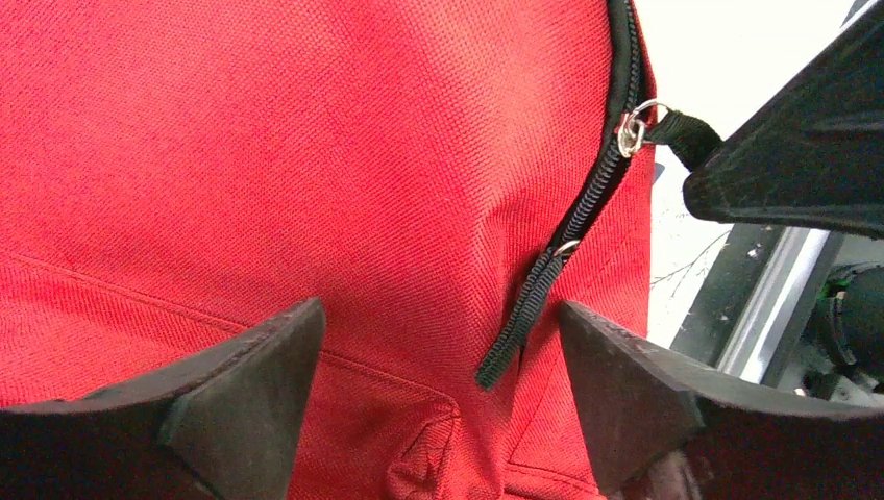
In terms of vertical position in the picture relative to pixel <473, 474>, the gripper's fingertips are further up.
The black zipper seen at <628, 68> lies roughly 90 millimeters from the fingertips.
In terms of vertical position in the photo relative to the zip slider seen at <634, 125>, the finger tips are further down.
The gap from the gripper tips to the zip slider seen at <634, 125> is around 81 millimeters.
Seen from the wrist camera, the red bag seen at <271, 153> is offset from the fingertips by 49 millimeters to the left.
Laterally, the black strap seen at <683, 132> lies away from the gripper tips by 66 millimeters to the right.
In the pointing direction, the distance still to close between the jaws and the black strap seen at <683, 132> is 20 millimeters.
